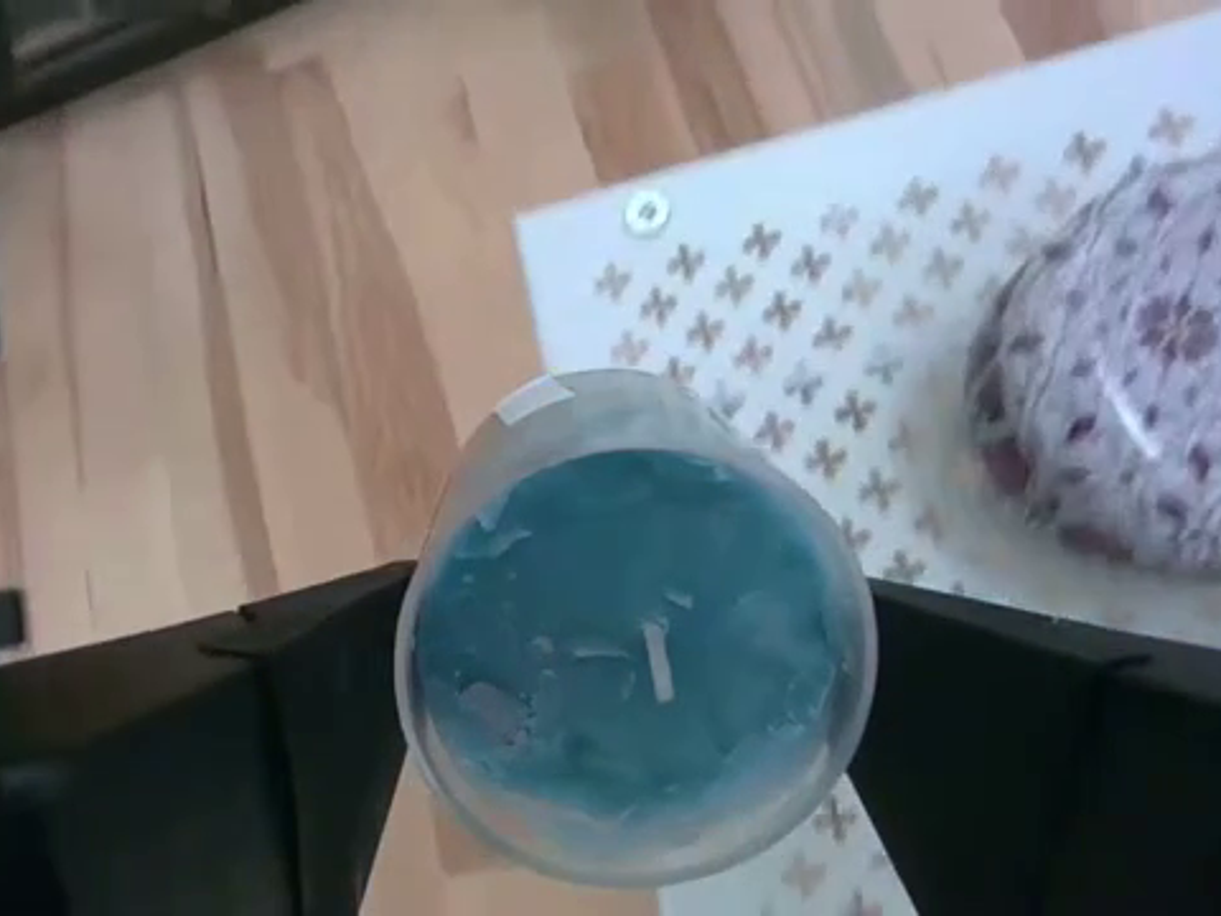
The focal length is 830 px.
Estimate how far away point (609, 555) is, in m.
0.089
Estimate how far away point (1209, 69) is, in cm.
15.8
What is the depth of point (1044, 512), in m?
0.127
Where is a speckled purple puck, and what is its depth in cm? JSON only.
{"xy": [1184, 357], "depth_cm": 11.2}
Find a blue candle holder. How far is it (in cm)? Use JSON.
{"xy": [632, 624], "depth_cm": 9.0}
